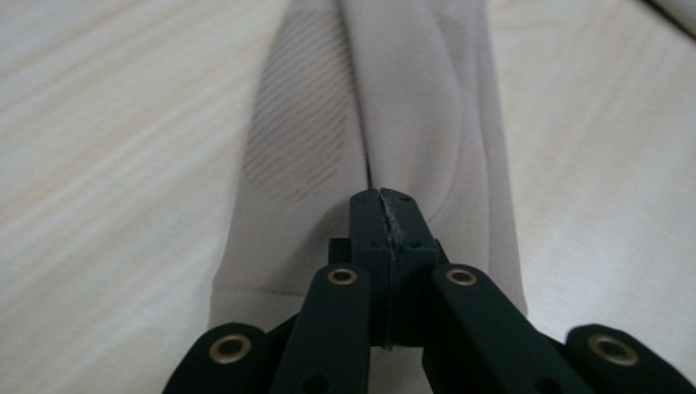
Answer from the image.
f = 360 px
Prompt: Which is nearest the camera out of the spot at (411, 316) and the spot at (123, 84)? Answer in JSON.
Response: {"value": "spot at (411, 316)"}

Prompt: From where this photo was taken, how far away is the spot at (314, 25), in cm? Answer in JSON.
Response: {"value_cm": 13.9}

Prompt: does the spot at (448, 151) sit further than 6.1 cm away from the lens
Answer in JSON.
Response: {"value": true}

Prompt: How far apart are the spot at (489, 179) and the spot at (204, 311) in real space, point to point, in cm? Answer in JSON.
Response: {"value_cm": 9.7}

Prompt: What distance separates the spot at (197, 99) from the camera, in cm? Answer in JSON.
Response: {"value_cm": 13.4}

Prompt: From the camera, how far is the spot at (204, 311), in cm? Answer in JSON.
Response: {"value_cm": 10.4}

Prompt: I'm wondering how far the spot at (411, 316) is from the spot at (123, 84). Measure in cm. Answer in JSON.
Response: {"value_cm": 13.4}

